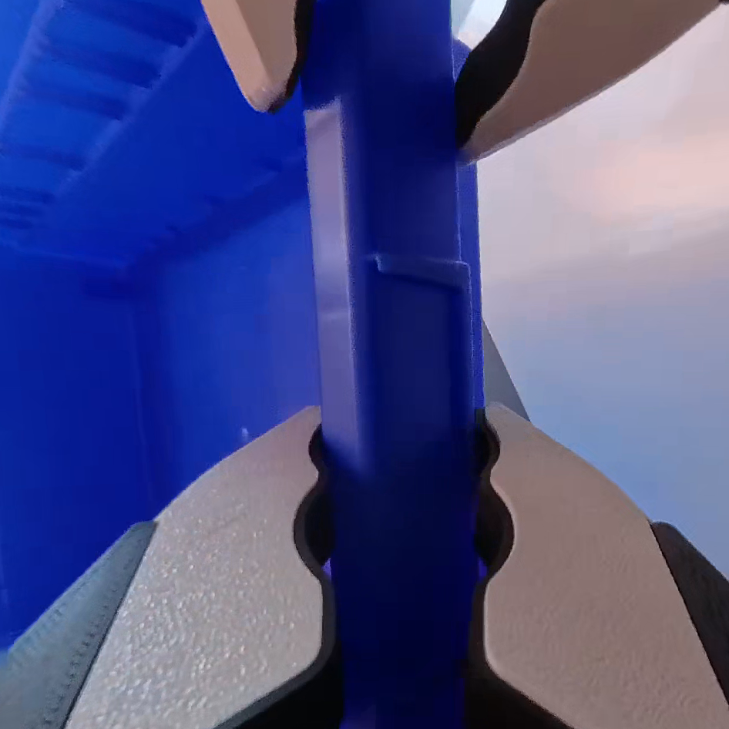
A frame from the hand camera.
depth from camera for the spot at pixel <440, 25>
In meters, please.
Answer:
0.117 m
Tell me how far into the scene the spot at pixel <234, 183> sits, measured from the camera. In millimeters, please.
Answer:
231 mm
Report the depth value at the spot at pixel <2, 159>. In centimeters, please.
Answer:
23.3 cm
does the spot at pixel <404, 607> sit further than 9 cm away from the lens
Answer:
Yes
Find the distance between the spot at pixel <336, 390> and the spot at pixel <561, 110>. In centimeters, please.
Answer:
6.1 cm
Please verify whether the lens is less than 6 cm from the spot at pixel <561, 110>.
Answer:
No
